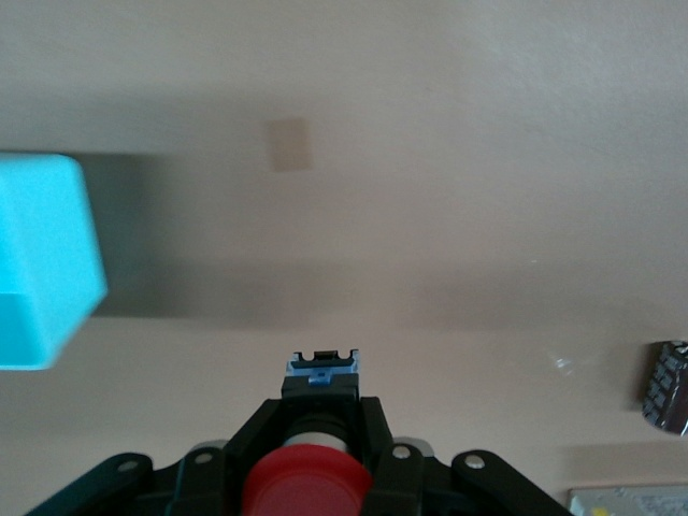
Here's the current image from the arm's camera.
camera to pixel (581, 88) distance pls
23.5 cm

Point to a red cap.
(311, 490)

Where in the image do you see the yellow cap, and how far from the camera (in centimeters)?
yellow cap not visible

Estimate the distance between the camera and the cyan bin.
21.2 cm

